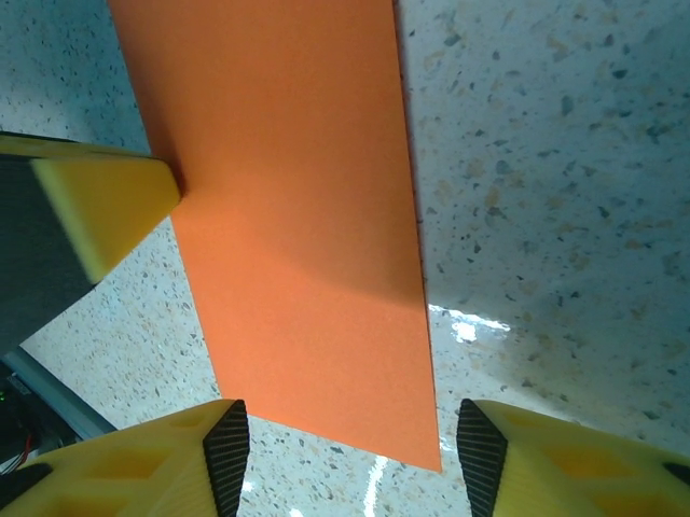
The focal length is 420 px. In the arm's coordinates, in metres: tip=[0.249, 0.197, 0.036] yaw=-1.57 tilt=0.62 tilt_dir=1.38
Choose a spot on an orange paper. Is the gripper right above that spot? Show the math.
Orange paper: pixel (272, 99)
Spot straight below the gripper: (414, 357)
Error right in the picture ≈ -0.046 m
Error up in the picture ≈ 0.067 m
Picture right, in the arm's axes = (cos(yaw), sin(yaw)) = (cos(-1.57), sin(-1.57)) = (0.001, -1.000)
Picture up, in the arm's axes = (-sin(yaw), cos(yaw)) = (1.000, 0.001)
Move = error right × picture right + error up × picture up = -0.046 × (0.001, -1.000) + 0.067 × (1.000, 0.001) = (0.067, 0.046) m
New position = tip + move = (0.249, 0.197) + (0.067, 0.046) = (0.316, 0.243) m
Length of the move = √(0.067² + 0.046²) = 0.081 m
Lined up (within 0.02 m)? 0.081 ≥ 0.02, so no
